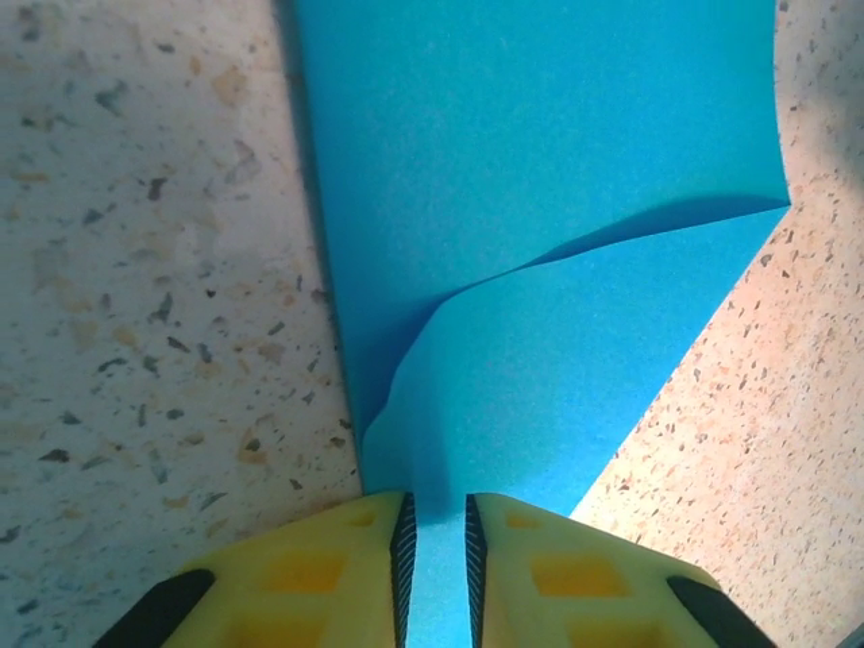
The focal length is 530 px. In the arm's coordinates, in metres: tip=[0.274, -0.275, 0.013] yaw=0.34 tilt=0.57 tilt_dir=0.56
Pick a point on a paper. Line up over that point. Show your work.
Paper: at (540, 162)
Where the gripper would land: (431, 508)
Offset right in the picture ≈ 0.020 m
Offset up in the picture ≈ 0.060 m
Picture right, in the arm's axes = (cos(yaw), sin(yaw)) = (cos(0.34), sin(0.34)) = (0.943, 0.333)
Picture up, in the arm's axes = (-sin(yaw), cos(yaw)) = (-0.333, 0.943)
Move = offset right × picture right + offset up × picture up = 0.020 × (0.943, 0.333) + 0.060 × (-0.333, 0.943) = (-0.001, 0.063) m
Target = tip + move = (0.274, -0.275) + (-0.001, 0.063) = (0.273, -0.212) m
Distance to move = √((-0.001)² + 0.063²) = 0.063 m
Lined up already (within 0.02 m)? 0.063 ≥ 0.02, so no
